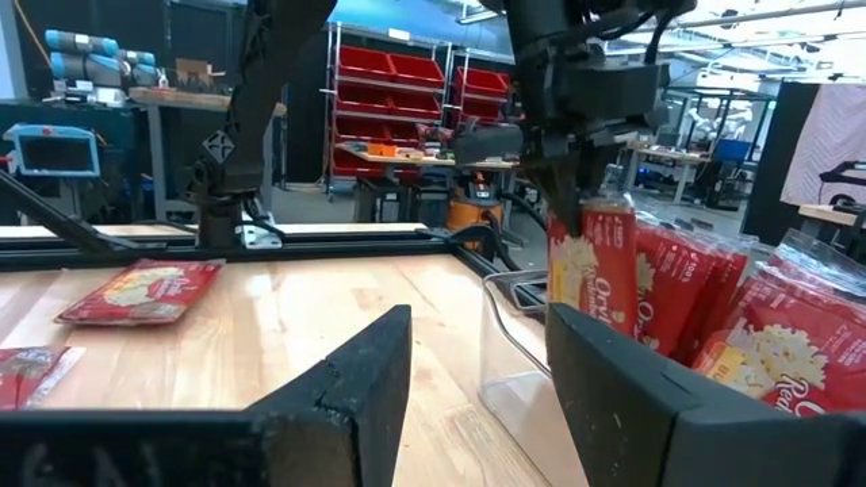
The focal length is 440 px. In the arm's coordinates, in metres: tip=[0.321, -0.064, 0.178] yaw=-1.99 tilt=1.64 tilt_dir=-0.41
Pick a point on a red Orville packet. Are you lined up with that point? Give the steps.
Red Orville packet: at (786, 353)
Where the gripper would land if it went straight down: below the image
Error right in the image ~ 0.213 m
Error up in the image ~ 0.139 m
Image right, in the arm's axes = (cos(yaw), sin(yaw)) = (cos(-1.99), sin(-1.99)) = (-0.407, -0.913)
Image up, in the arm's axes = (-sin(yaw), cos(yaw)) = (0.913, -0.407)
Move = error right * image right + error up * image up = 0.213 * (-0.407, -0.913) + 0.139 * (0.913, -0.407) = (0.040, -0.251) m
Goal = tip + move = (0.321, -0.064) + (0.040, -0.251) = (0.361, -0.315) m
Distance to move = sqrt(0.040**2 + (-0.251)**2) = 0.254 m
Lined up (within 0.02 m)? 0.254 >= 0.02, so no
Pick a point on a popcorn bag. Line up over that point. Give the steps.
Popcorn bag: at (593, 259)
Where the gripper would land if it went straight down: below the image
Error right in the image ~ 0.120 m
Error up in the image ~ 0.233 m
Image right, in the arm's axes = (cos(yaw), sin(yaw)) = (cos(-1.99), sin(-1.99)) = (-0.407, -0.913)
Image up, in the arm's axes = (-sin(yaw), cos(yaw)) = (0.913, -0.407)
Move = error right * image right + error up * image up = 0.120 * (-0.407, -0.913) + 0.233 * (0.913, -0.407) = (0.164, -0.204) m
Goal = tip + move = (0.321, -0.064) + (0.164, -0.204) = (0.485, -0.268) m
Distance to move = sqrt(0.164**2 + (-0.204)**2) = 0.262 m
Already lined up (within 0.02 m)? 0.262 >= 0.02, so no
